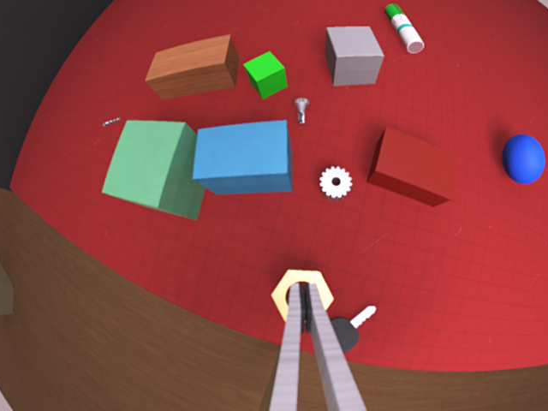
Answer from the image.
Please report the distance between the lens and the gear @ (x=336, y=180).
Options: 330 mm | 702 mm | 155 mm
155 mm

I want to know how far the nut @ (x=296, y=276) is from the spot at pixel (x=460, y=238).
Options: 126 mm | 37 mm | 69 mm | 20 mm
126 mm

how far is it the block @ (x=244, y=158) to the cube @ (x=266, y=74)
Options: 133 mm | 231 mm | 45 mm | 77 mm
77 mm

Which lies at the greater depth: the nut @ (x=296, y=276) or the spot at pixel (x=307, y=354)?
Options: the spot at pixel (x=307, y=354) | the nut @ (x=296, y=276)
the spot at pixel (x=307, y=354)

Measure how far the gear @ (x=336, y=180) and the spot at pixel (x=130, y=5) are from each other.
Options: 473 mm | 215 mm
473 mm

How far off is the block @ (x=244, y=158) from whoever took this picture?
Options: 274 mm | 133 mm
133 mm

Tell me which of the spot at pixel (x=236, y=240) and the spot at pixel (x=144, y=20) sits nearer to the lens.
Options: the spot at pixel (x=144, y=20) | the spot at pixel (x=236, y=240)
the spot at pixel (x=236, y=240)

